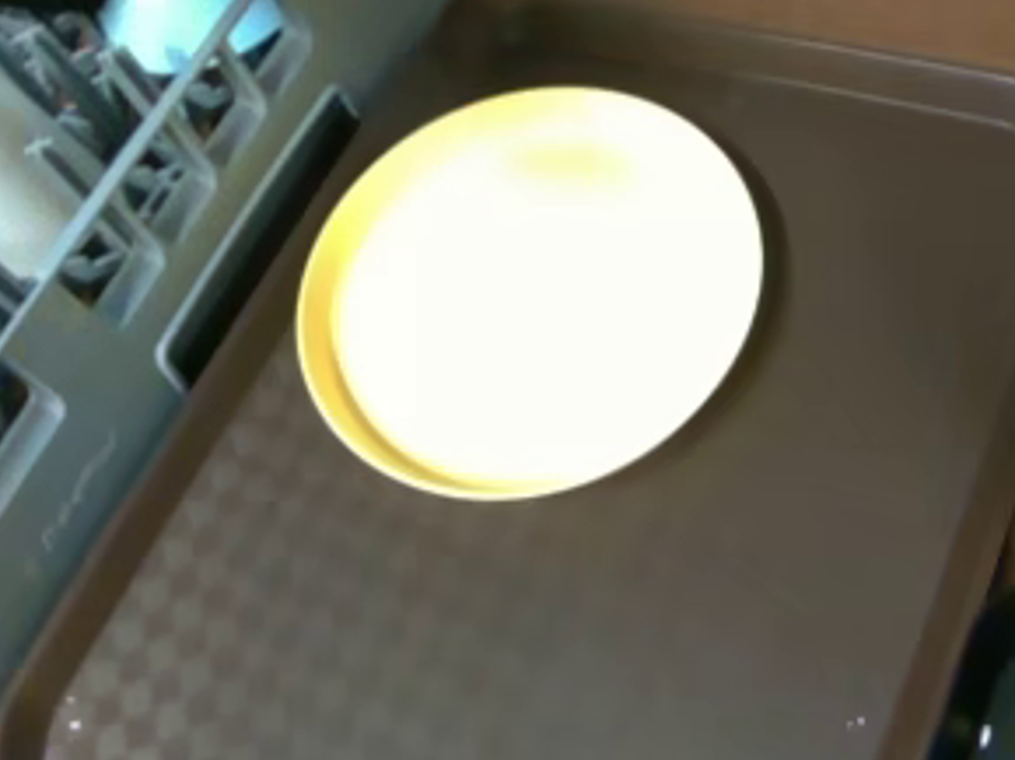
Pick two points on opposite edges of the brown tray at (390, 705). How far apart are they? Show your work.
True size ≈ 30.1 cm
Opposite edges: (211, 367), (965, 639)
Size in the image = √((965 − 211)² + (639 − 367)²) = 802 px
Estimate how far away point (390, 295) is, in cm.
47.6
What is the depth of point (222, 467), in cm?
46.1
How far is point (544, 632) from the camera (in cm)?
38.5
